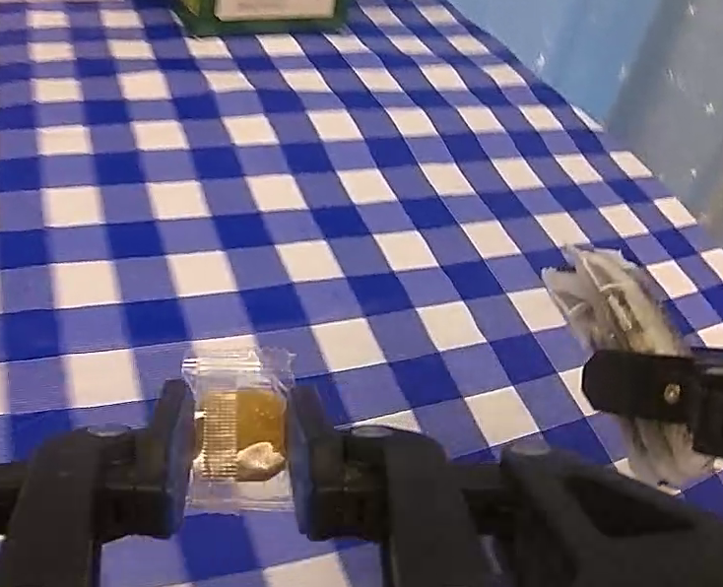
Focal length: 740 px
- How far away does the spot at (638, 144) sit from the point where this was shot?
- 113 cm
- Depth of the spot at (664, 436) from the viewer?
- 22 cm
- how far away is the spot at (552, 374) from the camera in this shot
- 36 cm
